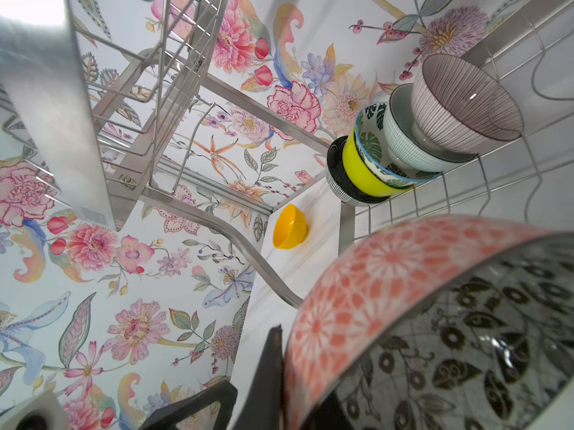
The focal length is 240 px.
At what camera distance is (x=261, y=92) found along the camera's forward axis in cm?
52.5

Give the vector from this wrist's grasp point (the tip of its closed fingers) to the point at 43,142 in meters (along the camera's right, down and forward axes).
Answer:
(-0.116, -0.079, 0.018)

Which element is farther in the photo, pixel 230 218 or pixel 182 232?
pixel 230 218

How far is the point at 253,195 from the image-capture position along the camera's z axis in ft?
3.012

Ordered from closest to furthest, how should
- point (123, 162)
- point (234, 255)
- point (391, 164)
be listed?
point (123, 162) → point (391, 164) → point (234, 255)

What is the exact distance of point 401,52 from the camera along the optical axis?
0.393 meters

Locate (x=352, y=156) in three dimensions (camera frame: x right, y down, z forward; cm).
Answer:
(8.4, -7.2, 30.8)

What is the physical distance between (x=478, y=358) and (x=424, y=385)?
0.027m

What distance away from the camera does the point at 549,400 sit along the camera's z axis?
97mm

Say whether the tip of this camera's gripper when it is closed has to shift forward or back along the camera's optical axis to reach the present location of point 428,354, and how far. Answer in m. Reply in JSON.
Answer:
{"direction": "forward", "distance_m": 0.025}

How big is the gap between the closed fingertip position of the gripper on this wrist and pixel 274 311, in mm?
557

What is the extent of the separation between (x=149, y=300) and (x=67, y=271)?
216 mm

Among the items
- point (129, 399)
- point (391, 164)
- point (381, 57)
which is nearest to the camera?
point (391, 164)

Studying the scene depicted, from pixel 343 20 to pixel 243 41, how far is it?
0.598 ft

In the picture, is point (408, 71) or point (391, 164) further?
point (408, 71)

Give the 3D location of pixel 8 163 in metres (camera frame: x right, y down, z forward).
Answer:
(-0.753, -0.130, 0.647)

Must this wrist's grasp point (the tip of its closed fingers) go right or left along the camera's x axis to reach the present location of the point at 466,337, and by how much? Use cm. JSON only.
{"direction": "right", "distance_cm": 8.6}

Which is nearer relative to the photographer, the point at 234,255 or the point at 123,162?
the point at 123,162

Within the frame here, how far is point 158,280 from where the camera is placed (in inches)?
29.59

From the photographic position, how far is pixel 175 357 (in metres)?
0.726

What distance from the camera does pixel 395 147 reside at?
0.268 meters

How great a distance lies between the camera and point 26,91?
0.089m

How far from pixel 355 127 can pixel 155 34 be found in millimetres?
440

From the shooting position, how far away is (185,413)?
191mm

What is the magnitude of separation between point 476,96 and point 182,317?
0.843 meters

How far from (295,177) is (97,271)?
622 millimetres

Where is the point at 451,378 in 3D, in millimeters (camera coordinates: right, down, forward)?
(78, 72, 117)
